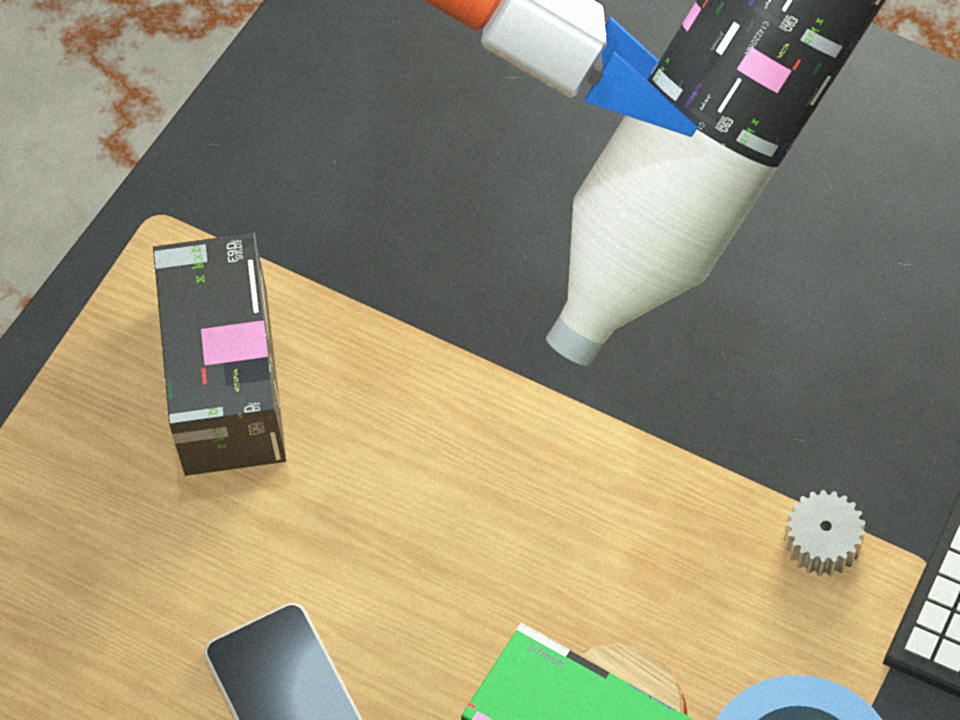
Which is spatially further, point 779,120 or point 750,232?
point 750,232

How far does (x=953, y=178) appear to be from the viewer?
5.614 feet

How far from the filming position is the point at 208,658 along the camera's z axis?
1.549 meters

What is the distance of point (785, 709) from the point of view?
1.485m

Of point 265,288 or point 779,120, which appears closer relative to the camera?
point 779,120

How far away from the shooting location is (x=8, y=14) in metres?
2.843

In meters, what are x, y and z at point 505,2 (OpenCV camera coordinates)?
(0.014, -0.190, 1.320)

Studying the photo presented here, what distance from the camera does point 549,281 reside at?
5.515ft

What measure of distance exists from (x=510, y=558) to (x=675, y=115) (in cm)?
36.8

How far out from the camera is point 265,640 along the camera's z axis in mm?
1553

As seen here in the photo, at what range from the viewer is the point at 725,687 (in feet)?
5.048

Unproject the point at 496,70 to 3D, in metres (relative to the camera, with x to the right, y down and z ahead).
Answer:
(0.012, -0.206, 1.765)

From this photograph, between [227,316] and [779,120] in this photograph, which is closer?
[779,120]

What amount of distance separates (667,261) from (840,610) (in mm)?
309

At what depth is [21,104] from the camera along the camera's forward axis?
9.130 ft

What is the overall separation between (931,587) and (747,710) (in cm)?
15.7

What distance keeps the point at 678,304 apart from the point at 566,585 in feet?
0.718
